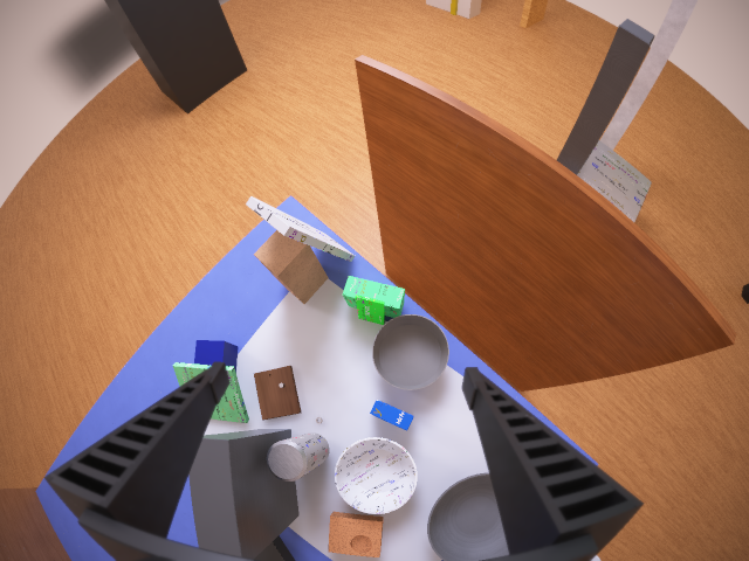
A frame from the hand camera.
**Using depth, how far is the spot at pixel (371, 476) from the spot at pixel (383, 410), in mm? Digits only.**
116

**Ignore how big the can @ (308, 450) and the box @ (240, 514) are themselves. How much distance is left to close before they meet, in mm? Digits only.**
8

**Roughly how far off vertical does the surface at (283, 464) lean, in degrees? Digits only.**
90

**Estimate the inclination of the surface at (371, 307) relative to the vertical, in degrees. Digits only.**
12

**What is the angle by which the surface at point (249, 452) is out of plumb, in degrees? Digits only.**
0

